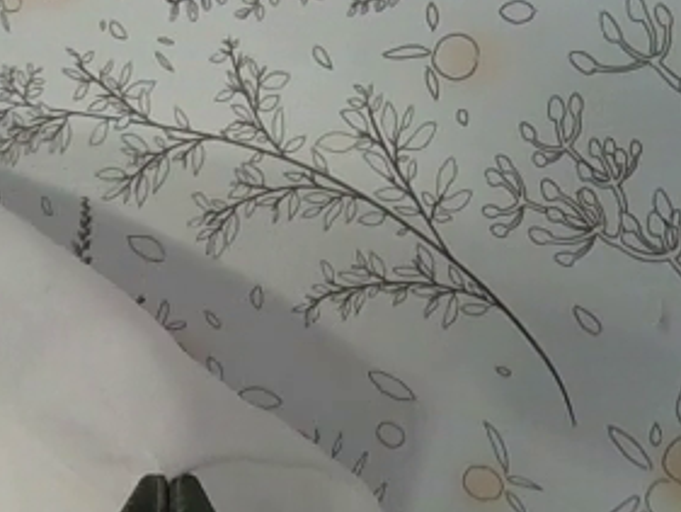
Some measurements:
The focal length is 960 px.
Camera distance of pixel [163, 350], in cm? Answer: 21.3 cm
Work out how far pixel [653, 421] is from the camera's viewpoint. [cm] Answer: 20.0 cm
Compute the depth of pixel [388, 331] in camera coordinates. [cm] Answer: 21.3 cm
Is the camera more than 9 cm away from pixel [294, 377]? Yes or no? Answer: Yes
